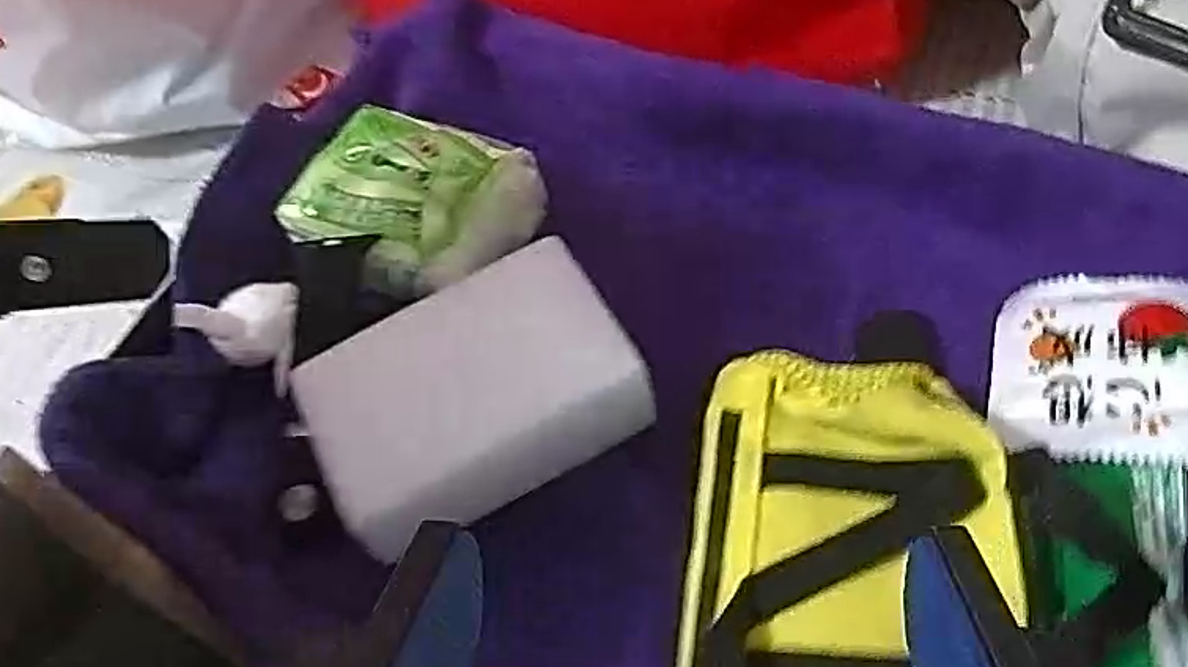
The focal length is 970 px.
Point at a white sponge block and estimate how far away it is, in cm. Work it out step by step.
Location: (468, 392)
Edges: (321, 477), (616, 322)
Size in pixels = √((616 - 321)² + (477 - 322)²) = 333 px
Physical size ≈ 8.1 cm
Distance = focal length · physical size / size in pixels = 970 · 8.1 / 333 = 23.6 cm
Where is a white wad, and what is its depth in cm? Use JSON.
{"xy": [249, 320], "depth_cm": 27.5}
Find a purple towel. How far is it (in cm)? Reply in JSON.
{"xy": [770, 202], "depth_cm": 30.5}
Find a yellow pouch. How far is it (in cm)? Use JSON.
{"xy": [830, 582], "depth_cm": 19.7}
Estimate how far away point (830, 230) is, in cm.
29.4
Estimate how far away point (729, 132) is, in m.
0.306
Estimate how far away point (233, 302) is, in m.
0.280
